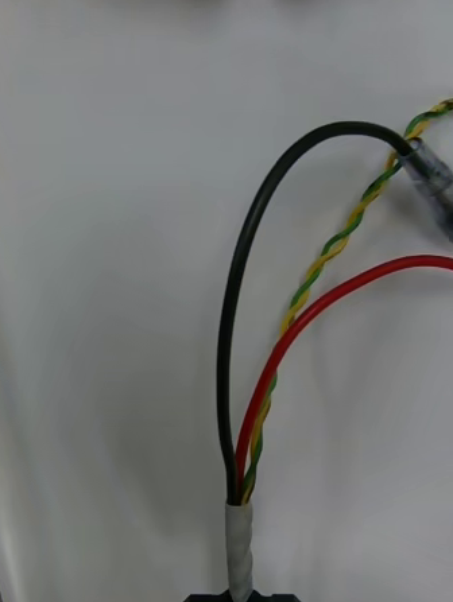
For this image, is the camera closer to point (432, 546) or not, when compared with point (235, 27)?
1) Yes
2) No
2

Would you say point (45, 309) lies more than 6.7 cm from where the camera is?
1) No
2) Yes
2

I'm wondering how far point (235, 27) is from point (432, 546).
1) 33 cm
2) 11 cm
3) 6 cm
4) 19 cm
2

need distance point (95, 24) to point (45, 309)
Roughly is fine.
5 cm.

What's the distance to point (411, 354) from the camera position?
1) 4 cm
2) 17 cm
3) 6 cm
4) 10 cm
4

